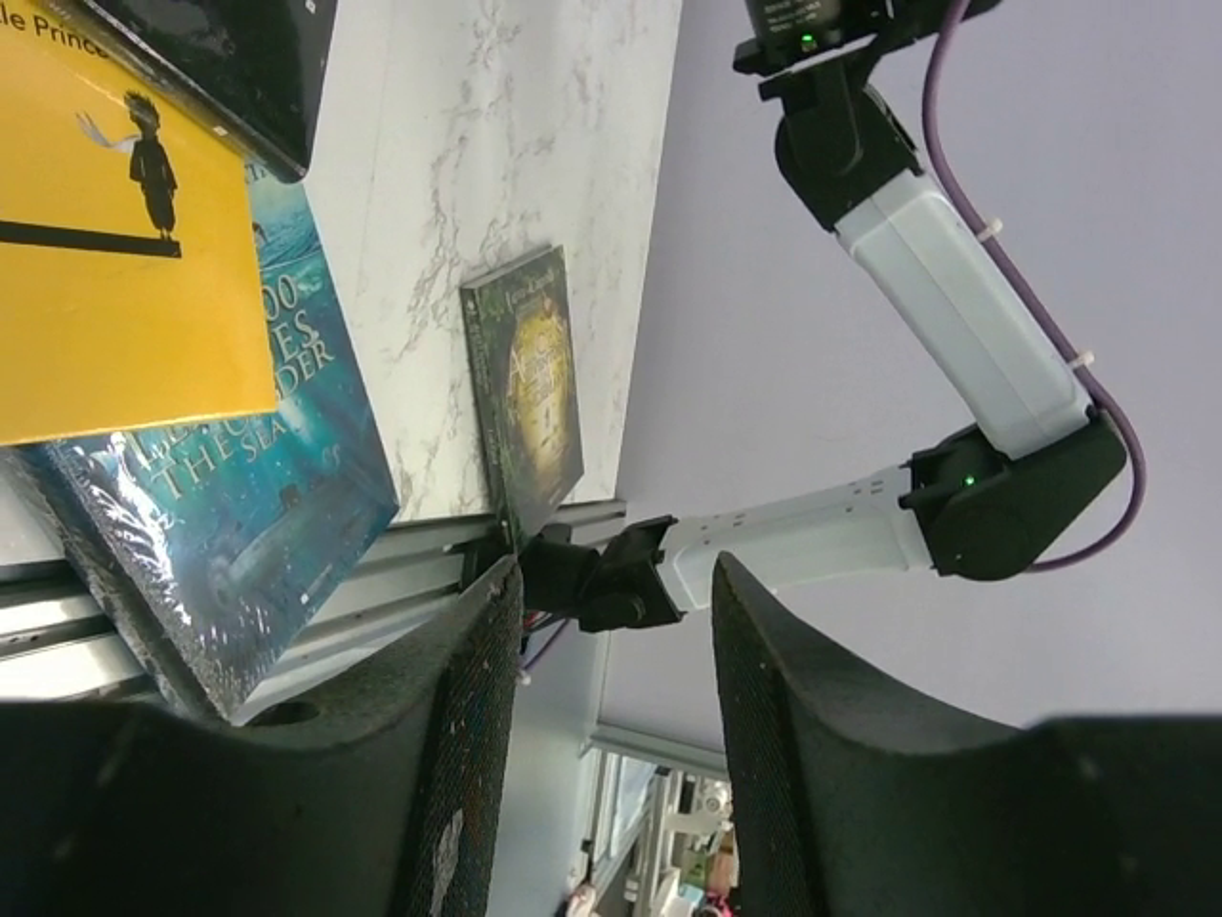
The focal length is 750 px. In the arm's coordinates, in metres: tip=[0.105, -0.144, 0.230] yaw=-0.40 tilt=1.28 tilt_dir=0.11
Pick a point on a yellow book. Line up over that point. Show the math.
Yellow book: at (134, 325)
Spot straight below the gripper: (1, 452)
Offset right in the picture ≈ 0.050 m
Offset up in the picture ≈ 0.025 m
Picture right, in the arm's axes = (cos(yaw), sin(yaw)) = (cos(-0.40), sin(-0.40)) = (0.921, -0.389)
Picture up, in the arm's axes = (-sin(yaw), cos(yaw)) = (0.389, 0.921)
Move = offset right · picture right + offset up · picture up = 0.050 · (0.921, -0.389) + 0.025 · (0.389, 0.921) = (0.056, 0.004) m
Target = tip + move = (0.105, -0.144) + (0.056, 0.004) = (0.161, -0.140) m
Length of the move = √(0.056² + 0.004²) = 0.056 m
Lined up before the move (within 0.02 m)? 0.056 ≥ 0.02, so no
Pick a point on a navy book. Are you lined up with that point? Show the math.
Navy book: at (210, 533)
Spot straight below the gripper: (1, 452)
Offset right in the picture ≈ 0.077 m
Offset up in the picture ≈ -0.067 m
Picture right, in the arm's axes = (cos(yaw), sin(yaw)) = (cos(-0.40), sin(-0.40)) = (0.921, -0.389)
Picture up, in the arm's axes = (-sin(yaw), cos(yaw)) = (0.389, 0.921)
Move = offset right · picture right + offset up · picture up = 0.077 · (0.921, -0.389) + (-0.067) · (0.389, 0.921) = (0.045, -0.092) m
Target = tip + move = (0.105, -0.144) + (0.045, -0.092) = (0.150, -0.236) m
Length of the move = √(0.045² + (-0.092)²) = 0.102 m
Lined up (within 0.02 m)? 0.102 ≥ 0.02, so no
